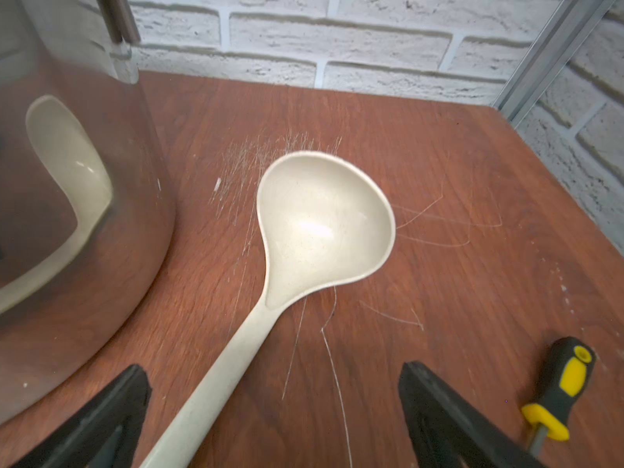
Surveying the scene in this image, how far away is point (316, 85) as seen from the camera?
1.319 ft

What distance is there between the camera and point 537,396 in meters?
0.17

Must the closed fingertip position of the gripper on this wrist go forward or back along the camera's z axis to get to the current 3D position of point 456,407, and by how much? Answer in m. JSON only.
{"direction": "back", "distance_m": 0.018}

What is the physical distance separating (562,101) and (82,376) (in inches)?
21.68

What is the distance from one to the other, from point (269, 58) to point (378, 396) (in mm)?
404

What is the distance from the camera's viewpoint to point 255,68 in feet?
1.25

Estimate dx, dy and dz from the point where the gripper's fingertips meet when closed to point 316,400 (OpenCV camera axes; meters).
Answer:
(0.013, 0.035, 0.050)

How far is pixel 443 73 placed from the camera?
15.34 inches

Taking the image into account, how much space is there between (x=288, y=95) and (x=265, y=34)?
9.5 centimetres

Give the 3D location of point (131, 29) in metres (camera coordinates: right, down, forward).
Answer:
(-0.087, -0.092, 0.115)

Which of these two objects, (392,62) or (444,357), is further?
(392,62)

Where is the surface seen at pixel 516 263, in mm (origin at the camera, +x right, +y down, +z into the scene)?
(159, 22, 229)

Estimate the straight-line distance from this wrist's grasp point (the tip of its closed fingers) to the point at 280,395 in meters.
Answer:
0.06

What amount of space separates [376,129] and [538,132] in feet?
0.81

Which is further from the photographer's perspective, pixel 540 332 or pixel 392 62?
pixel 392 62

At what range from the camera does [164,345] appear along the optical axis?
145 mm

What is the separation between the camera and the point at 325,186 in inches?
7.78

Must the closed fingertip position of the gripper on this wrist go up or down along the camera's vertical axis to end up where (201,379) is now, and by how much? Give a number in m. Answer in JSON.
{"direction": "down", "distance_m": 0.025}

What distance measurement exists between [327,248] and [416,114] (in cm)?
25.9

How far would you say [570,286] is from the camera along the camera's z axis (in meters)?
0.23

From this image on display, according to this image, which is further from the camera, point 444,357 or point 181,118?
point 181,118

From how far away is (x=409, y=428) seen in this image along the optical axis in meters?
0.10

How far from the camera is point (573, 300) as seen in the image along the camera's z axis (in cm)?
21.7

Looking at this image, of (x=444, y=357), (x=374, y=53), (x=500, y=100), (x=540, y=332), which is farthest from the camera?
(x=500, y=100)

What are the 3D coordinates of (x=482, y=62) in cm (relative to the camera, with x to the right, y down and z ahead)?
(22.6, -21.5, 38.2)

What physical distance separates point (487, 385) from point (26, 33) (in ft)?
0.84

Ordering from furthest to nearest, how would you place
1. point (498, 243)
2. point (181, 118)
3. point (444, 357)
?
point (181, 118)
point (498, 243)
point (444, 357)
